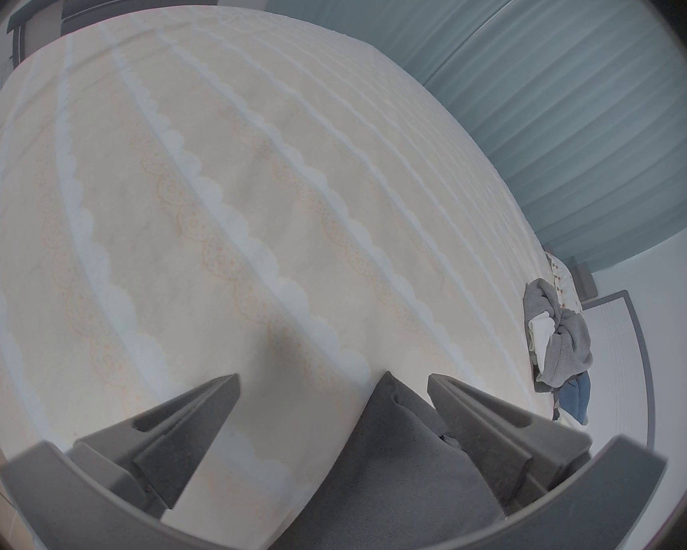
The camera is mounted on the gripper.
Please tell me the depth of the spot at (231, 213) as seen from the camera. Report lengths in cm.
11.2
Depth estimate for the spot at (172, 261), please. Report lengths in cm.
8.7
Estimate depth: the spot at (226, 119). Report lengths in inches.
5.2
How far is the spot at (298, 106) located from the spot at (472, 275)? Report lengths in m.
0.282
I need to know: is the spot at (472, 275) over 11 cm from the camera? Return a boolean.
True
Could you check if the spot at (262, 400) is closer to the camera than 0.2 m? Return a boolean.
True
